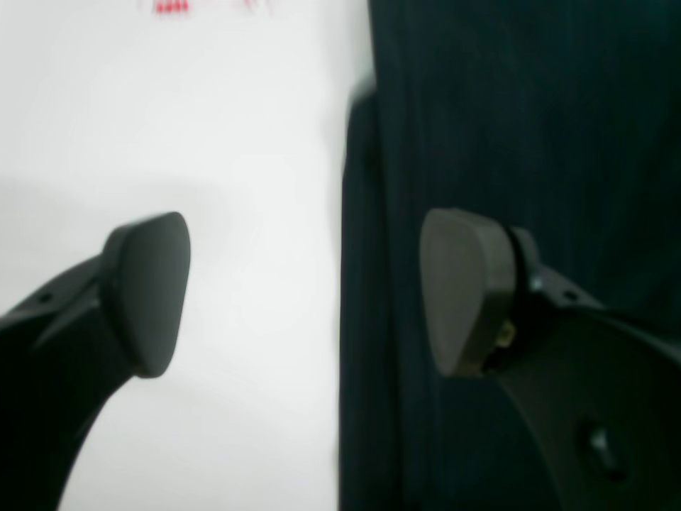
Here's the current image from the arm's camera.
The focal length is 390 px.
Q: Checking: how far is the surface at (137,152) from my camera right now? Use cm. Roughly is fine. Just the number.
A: 23
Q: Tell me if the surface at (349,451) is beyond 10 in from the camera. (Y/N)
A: N.
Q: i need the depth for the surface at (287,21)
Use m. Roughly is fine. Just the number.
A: 0.21
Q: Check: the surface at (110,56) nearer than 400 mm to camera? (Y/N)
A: Y.
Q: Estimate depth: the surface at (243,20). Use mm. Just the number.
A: 214
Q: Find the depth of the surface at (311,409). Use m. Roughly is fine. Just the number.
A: 0.22
